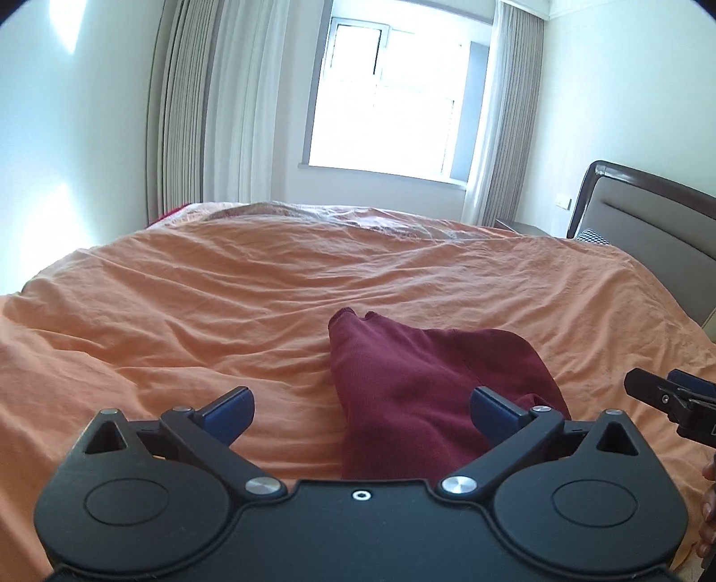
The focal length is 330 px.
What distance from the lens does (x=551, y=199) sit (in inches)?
87.07

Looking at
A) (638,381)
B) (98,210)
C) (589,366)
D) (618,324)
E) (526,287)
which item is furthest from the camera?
(98,210)

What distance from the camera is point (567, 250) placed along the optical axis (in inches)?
34.68

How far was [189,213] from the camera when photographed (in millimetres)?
1272

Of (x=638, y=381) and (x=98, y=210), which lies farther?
(x=98, y=210)

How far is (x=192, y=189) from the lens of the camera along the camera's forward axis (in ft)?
7.87

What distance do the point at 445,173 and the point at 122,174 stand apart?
119.67 inches

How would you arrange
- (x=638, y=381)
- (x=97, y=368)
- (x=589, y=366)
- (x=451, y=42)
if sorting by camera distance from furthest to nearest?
(x=451, y=42) → (x=589, y=366) → (x=97, y=368) → (x=638, y=381)

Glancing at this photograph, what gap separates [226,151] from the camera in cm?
233.4

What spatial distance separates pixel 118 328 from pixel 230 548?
0.42 metres

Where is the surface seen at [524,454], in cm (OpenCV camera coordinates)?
(4.0, 3.6, 7.1)

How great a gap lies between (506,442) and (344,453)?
7.45 inches

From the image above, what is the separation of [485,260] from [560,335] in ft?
1.10

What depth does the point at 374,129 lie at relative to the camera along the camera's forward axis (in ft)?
9.91

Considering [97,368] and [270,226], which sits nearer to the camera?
[97,368]

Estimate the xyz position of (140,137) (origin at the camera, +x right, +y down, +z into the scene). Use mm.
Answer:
(-1785, -1389, 1996)

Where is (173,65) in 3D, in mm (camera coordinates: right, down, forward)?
(-1518, -1964, 1833)

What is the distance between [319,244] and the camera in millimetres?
679

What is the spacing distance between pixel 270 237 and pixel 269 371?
0.35 m

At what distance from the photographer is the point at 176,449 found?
0.08 meters

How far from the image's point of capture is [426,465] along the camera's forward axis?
22.5 centimetres

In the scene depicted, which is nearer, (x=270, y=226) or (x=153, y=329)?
(x=153, y=329)

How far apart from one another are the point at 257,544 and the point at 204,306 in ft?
1.56
